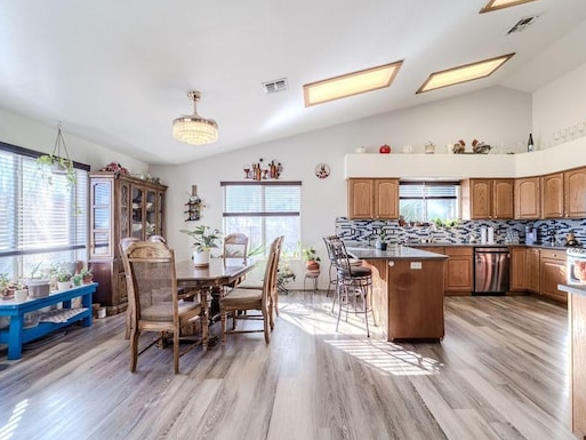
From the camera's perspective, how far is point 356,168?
5121mm

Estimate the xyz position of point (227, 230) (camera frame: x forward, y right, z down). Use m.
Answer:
(5.65, -1.18, 0.19)

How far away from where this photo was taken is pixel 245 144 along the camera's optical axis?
538 centimetres

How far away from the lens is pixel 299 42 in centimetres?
265

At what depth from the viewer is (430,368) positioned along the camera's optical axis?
2364mm

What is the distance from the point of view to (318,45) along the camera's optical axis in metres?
2.74

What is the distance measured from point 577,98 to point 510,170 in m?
1.39

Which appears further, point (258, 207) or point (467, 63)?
point (258, 207)

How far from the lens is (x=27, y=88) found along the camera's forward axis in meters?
2.74

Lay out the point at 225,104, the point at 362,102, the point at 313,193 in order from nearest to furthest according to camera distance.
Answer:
the point at 225,104
the point at 362,102
the point at 313,193

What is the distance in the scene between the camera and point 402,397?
198 cm

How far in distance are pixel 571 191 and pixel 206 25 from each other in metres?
5.21

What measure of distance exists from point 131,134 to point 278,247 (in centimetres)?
244

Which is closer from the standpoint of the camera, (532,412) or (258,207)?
(532,412)

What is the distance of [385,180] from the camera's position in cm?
511

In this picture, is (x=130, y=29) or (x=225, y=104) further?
(x=225, y=104)

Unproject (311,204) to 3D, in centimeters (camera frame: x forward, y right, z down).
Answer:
(546, 36, -29)

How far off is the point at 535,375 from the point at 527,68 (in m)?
4.84

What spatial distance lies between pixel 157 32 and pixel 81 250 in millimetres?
3190

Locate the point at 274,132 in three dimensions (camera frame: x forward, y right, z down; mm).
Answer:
(5020, -277, -1460)

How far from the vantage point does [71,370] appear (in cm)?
255

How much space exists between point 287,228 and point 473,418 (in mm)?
4143

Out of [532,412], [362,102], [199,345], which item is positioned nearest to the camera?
[532,412]
